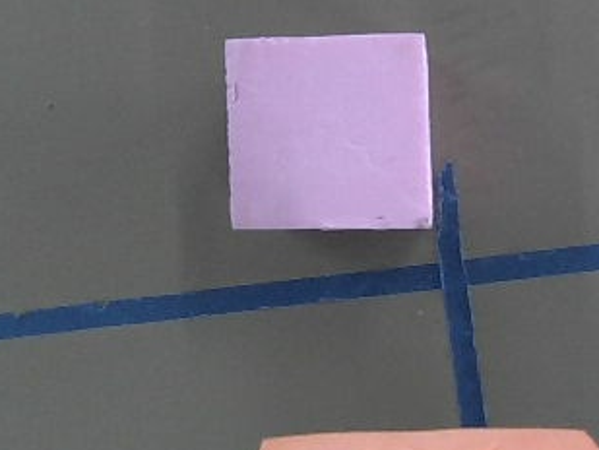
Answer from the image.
The spot at <408, 317>: more than 78 cm from the lens or not? Yes or no?
no
distance the spot at <142, 359> and the spot at <408, 317>
(in cm) Digits only.
10.2
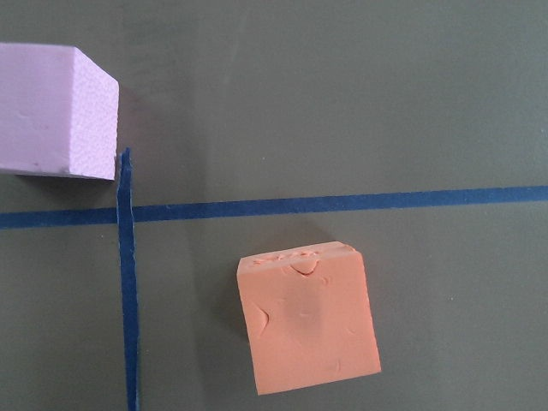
The spot at <471, 167>: more than 40 cm from the lens or not? Yes or no?
no
distance the spot at <73, 305> and the spot at <288, 218>
(in cm) Digits only.
14.3
